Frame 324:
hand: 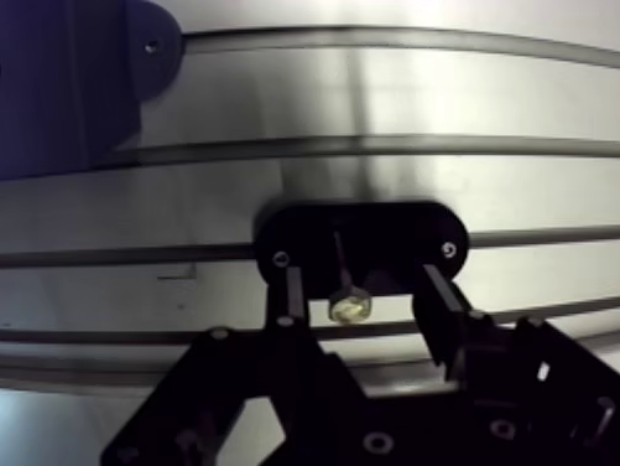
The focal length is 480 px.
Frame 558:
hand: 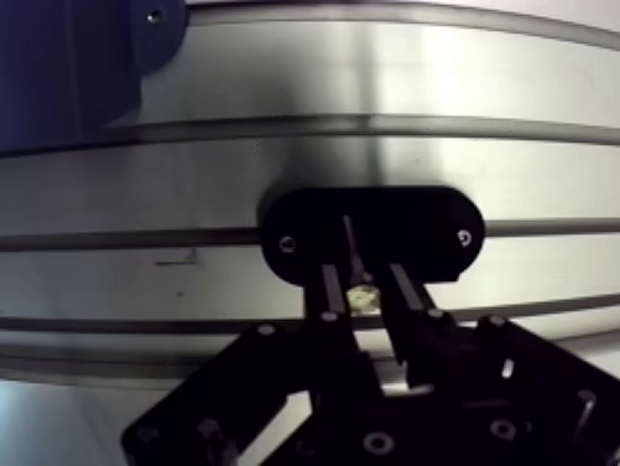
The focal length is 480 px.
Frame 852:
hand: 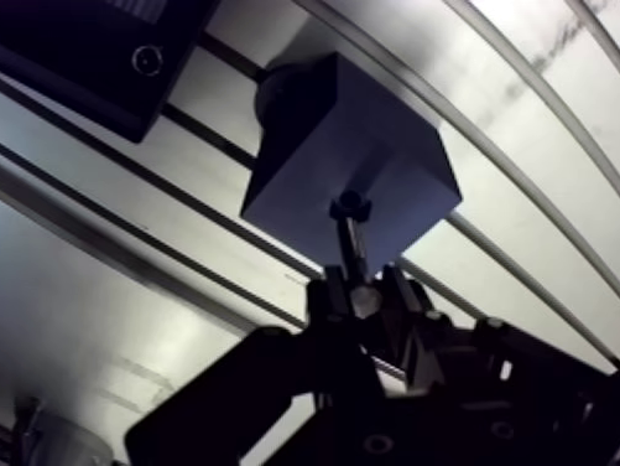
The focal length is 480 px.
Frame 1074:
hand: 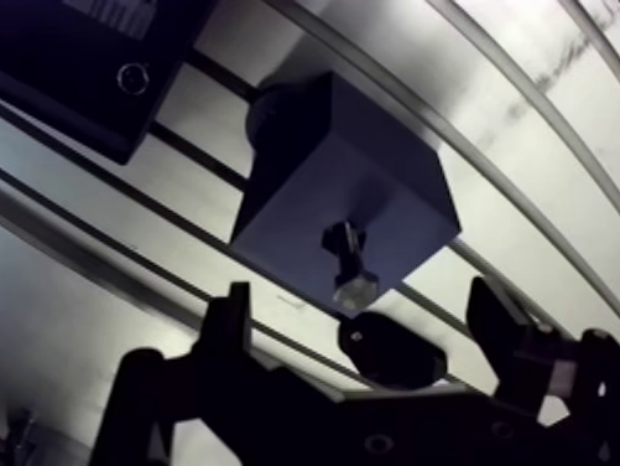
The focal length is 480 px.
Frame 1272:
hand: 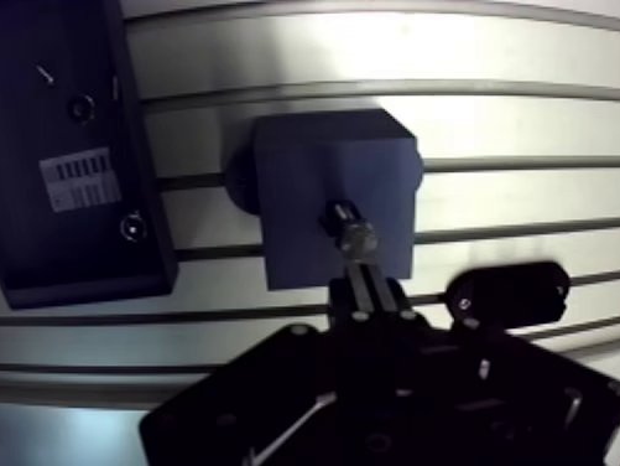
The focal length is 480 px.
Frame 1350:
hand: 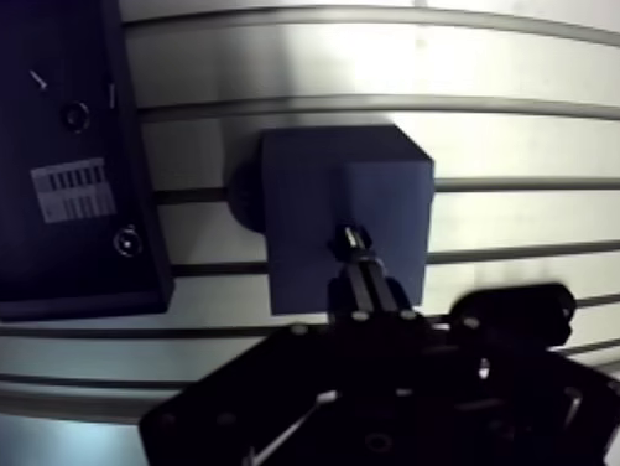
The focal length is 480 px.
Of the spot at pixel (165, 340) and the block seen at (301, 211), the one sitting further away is the spot at pixel (165, 340).
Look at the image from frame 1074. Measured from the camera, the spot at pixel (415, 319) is 33.9 centimeters away.
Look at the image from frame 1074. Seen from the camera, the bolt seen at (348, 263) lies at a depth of 18.8 centimeters.
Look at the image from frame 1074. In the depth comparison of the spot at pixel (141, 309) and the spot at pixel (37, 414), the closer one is the spot at pixel (141, 309).
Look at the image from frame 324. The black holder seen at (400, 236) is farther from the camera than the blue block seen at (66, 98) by 9.0 centimeters.
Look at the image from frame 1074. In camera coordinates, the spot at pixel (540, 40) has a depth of 20.7 centimeters.
